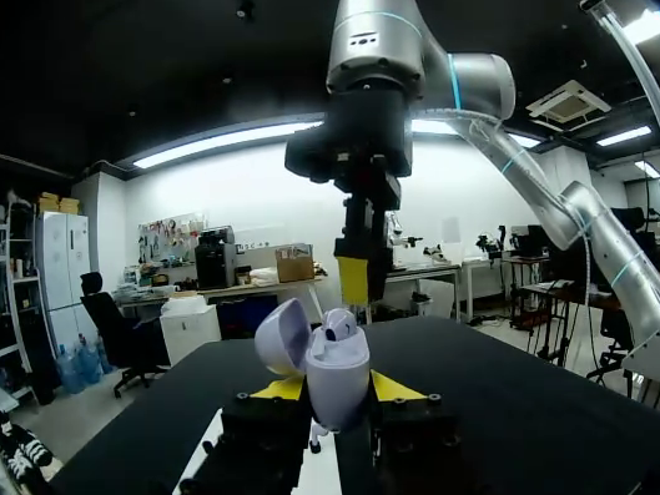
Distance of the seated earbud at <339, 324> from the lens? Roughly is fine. 4 inches.
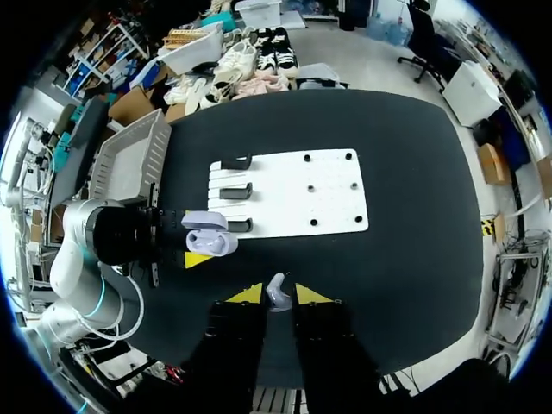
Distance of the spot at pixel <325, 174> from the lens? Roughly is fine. 13 inches.
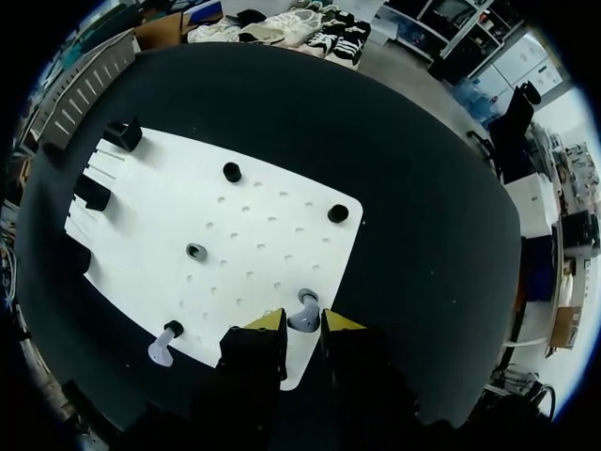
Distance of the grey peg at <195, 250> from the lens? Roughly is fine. 5 inches.
